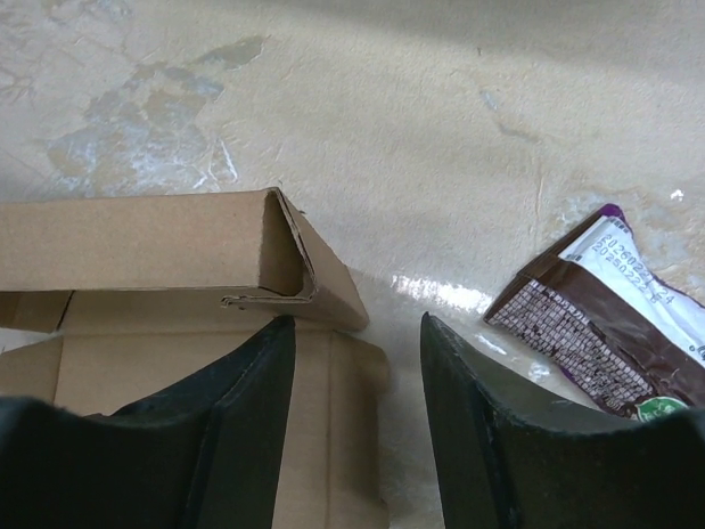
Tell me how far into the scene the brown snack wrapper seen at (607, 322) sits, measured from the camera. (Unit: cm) About 14 cm.
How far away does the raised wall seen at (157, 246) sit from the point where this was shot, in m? About 0.10 m.
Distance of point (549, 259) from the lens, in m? About 0.16 m.
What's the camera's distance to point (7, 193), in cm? About 22 cm.
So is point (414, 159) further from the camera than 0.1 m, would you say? Yes.
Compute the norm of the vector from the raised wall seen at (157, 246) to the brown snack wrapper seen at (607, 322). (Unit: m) About 0.13 m.
